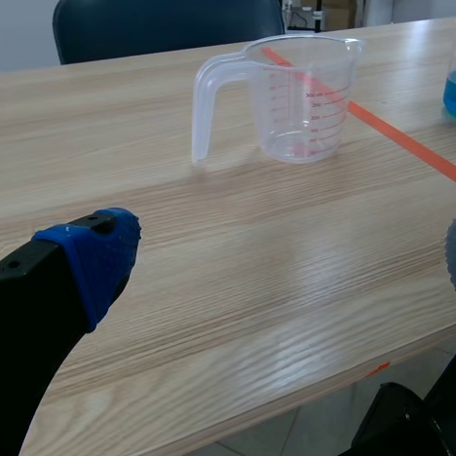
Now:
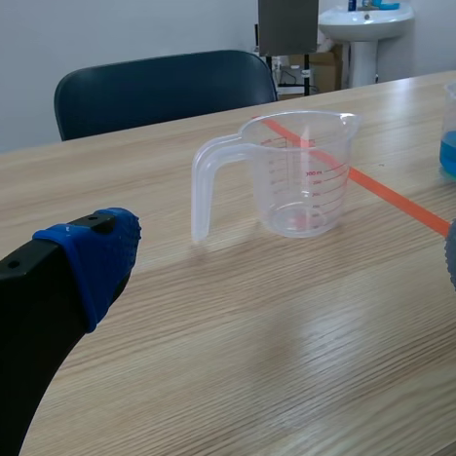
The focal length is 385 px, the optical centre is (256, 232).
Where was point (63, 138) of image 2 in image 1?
[63, 62]
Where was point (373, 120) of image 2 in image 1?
[381, 60]
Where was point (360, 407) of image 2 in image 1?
[339, 307]
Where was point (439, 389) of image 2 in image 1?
[414, 296]
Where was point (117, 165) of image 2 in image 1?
[118, 89]
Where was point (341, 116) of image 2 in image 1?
[346, 41]
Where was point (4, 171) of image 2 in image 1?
[4, 90]
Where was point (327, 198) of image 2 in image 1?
[326, 123]
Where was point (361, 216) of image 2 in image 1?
[359, 148]
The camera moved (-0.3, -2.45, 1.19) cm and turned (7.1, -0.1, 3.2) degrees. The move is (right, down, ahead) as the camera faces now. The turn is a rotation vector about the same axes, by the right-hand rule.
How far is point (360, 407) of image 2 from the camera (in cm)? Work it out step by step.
In image 1: (339, 307)
Lens distortion: small
With the camera's turn undone = (339, 307) rotated by (-7.1, 0.1, -3.2) degrees = (348, 353)
Shift in y = 353 − 407 = -54 px
Pixels from centre = 353 − 232 = 121 px
Depth = (focal length × move down − pixels from centre × move ahead) / shift = (385 × (-2.45) − 121 × 1.19) / (-54) = (-943.25 − 143.99) / (-54) = -1087.24 / (-54) = 20.1 cm
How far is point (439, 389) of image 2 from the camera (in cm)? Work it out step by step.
In image 1: (414, 296)
Lens distortion: small
With the camera's turn undone = (414, 296) rotated by (-7.1, 0.1, -3.2) degrees = (424, 337)
Shift in y = 337 − 389 = -52 px
Pixels from centre = 337 − 232 = 105 px
Depth = (focal length × move down − pixels from centre × move ahead) / shift = (385 × (-2.45) − 105 × 1.19) / (-52) = (-943.25 − 124.95) / (-52) = -1068.2 / (-52) = 20.5 cm
